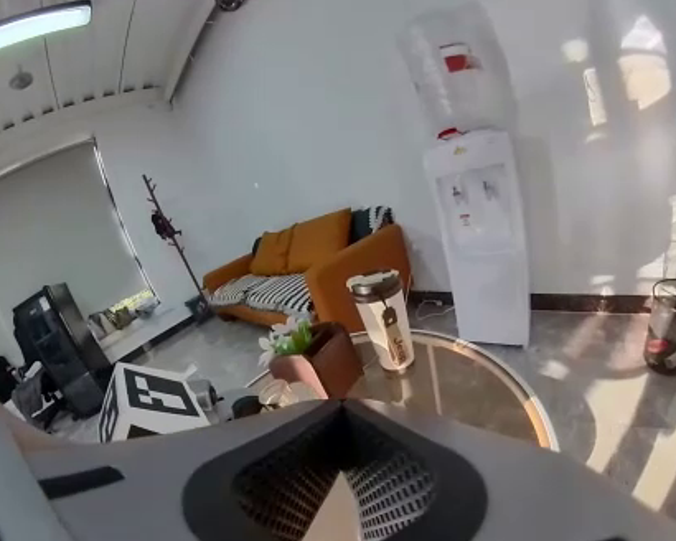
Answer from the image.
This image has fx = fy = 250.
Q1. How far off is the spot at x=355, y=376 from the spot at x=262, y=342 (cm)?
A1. About 19.0 cm.

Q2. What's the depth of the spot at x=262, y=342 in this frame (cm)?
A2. About 45.7 cm.

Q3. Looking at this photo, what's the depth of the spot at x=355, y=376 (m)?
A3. About 0.454 m.

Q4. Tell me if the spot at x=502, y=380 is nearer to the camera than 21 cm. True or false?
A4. False.

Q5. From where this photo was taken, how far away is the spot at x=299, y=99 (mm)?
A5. About 1453 mm.

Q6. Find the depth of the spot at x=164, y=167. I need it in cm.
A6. About 258.5 cm.

